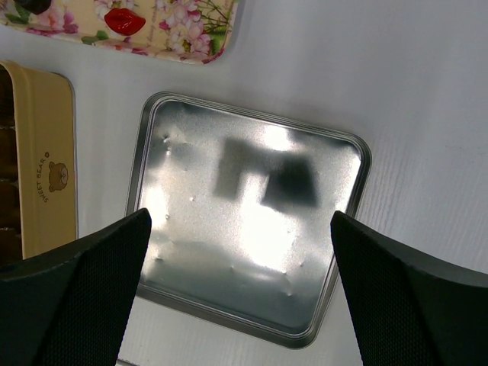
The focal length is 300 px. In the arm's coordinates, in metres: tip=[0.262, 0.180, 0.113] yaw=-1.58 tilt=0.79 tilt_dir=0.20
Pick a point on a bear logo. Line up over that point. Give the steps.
Bear logo: at (58, 171)
Spot straight below the gripper: (266, 191)
Error right in the image ~ -0.178 m
Error up in the image ~ 0.014 m
Image right, in the arm's axes = (cos(yaw), sin(yaw)) = (cos(-1.58), sin(-1.58)) = (-0.009, -1.000)
Image up, in the arm's axes = (-sin(yaw), cos(yaw)) = (1.000, -0.009)
Move = error right * image right + error up * image up = -0.178 * (-0.009, -1.000) + 0.014 * (1.000, -0.009) = (0.016, 0.178) m
Target = tip + move = (0.262, 0.180) + (0.016, 0.178) = (0.278, 0.358) m
Length of the move = sqrt(0.016**2 + 0.178**2) = 0.179 m
Lined up to begin with (within 0.02 m)? 0.179 >= 0.02, so no
